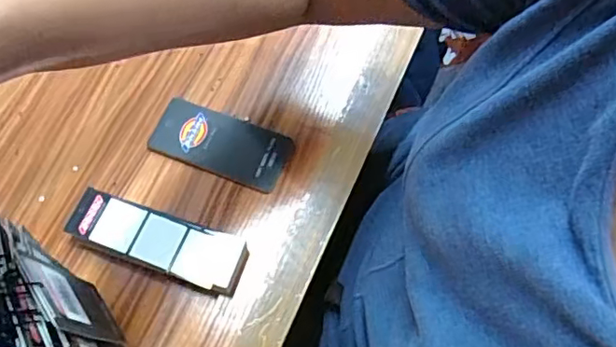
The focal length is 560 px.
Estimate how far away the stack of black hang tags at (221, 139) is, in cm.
45.4
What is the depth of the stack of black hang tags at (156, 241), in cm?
41.3
